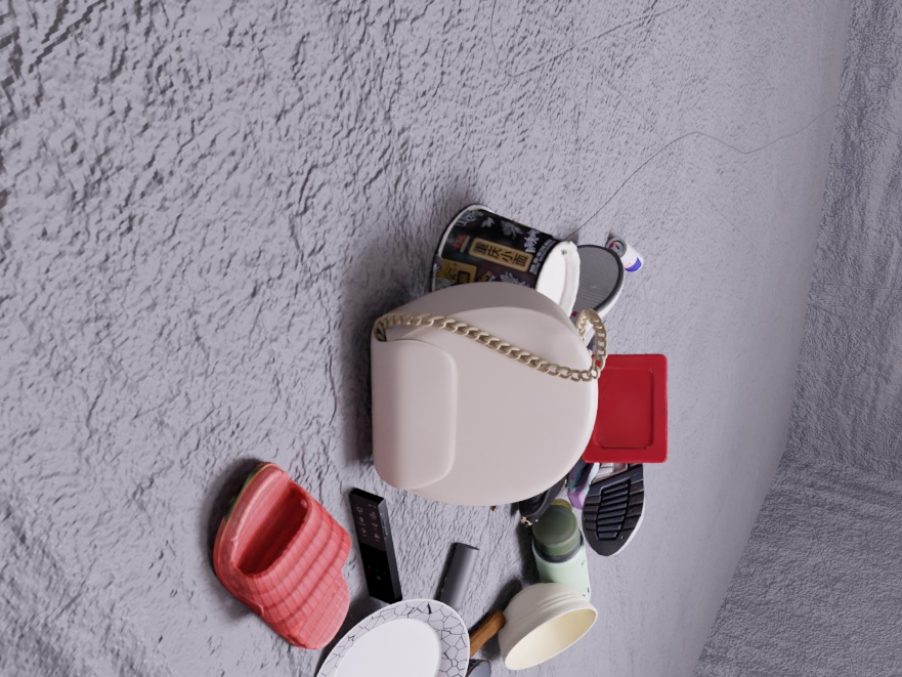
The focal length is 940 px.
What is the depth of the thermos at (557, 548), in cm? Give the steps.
Opposite edges: (561, 499), (582, 594)
Real size parallel to the image plane ≈ 14.5 cm
Size in pixels = √((582 - 561)² + (594 - 499)²) = 97 px
Depth = focal length × real size / size in pixels = 940 × 14.5 / 97 = 140.5 cm
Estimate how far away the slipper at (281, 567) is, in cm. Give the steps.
Opposite edges: (229, 509), (348, 612)
Real size parallel to the image plane ≈ 13.5 cm
Size in pixels = √((348 - 229)² + (612 - 509)²) = 157 px
Depth = focal length × real size / size in pixels = 940 × 13.5 / 157 = 80.8 cm
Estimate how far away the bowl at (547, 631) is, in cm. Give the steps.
Opposite edges: (504, 616), (597, 616)
Real size parallel to the image plane ≈ 13.4 cm
Size in pixels = 597 - 504 = 93 px
Depth = focal length × real size / size in pixels = 940 × 13.4 / 93 = 135.4 cm
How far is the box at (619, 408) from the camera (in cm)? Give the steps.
Opposite edges: (624, 354), (624, 463)
Real size parallel to the image plane ≈ 15.3 cm
Size in pixels = 463 - 354 = 109 px
Depth = focal length × real size / size in pixels = 940 × 15.3 / 109 = 131.9 cm
